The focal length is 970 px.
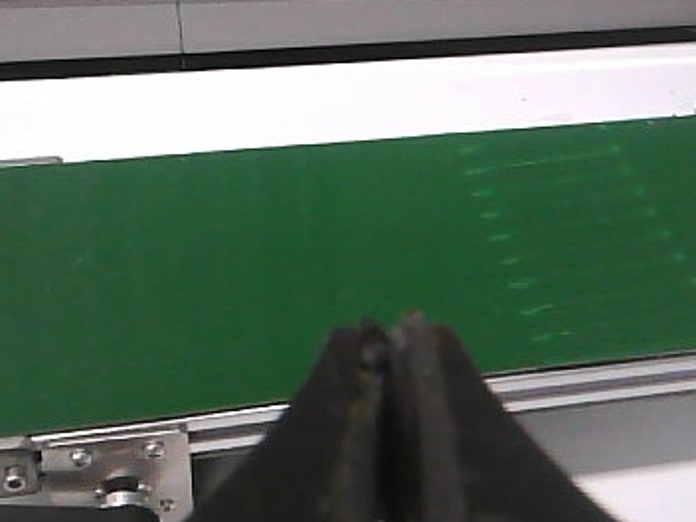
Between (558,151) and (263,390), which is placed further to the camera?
(558,151)

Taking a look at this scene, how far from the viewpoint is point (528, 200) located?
0.44m

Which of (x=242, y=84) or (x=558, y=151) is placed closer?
(x=558, y=151)

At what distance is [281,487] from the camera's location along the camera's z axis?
0.08m

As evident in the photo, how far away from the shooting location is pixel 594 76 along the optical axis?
636 millimetres

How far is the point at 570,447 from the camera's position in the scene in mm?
433

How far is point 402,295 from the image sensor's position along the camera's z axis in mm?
396

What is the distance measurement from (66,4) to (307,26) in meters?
0.15

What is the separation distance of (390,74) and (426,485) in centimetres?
57.1

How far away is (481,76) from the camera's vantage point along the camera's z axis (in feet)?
2.08

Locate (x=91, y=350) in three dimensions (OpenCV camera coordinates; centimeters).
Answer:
(-9.5, 3.3, 37.3)

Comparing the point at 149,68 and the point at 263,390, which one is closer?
the point at 263,390

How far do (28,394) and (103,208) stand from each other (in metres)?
0.10

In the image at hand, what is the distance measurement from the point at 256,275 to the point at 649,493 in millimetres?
189

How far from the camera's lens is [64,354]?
0.37m

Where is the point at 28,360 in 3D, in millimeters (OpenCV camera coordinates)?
(-117, 36, 369)

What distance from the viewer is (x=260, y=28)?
62.3 cm

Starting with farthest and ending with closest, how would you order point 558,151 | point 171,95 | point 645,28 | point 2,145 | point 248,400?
point 645,28, point 171,95, point 2,145, point 558,151, point 248,400

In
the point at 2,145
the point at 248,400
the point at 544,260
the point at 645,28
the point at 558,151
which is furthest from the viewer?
the point at 645,28

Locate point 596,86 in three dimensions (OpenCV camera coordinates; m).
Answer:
(0.164, -0.115, 0.628)

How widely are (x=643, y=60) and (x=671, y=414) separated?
29.6 centimetres

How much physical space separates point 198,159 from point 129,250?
2.48 inches

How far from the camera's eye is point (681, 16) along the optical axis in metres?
0.67
